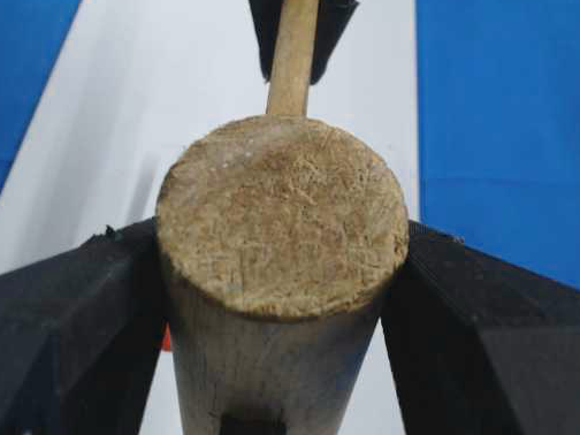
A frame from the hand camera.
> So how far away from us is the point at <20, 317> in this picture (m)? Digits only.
0.096
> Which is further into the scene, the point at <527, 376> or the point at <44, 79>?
point at <44, 79>
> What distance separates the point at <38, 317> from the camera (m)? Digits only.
0.096
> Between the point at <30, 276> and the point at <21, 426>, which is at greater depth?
point at <30, 276>
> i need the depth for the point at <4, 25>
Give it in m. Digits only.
0.482
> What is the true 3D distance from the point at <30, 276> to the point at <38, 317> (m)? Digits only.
0.018
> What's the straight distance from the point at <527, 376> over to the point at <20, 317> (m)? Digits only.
0.065
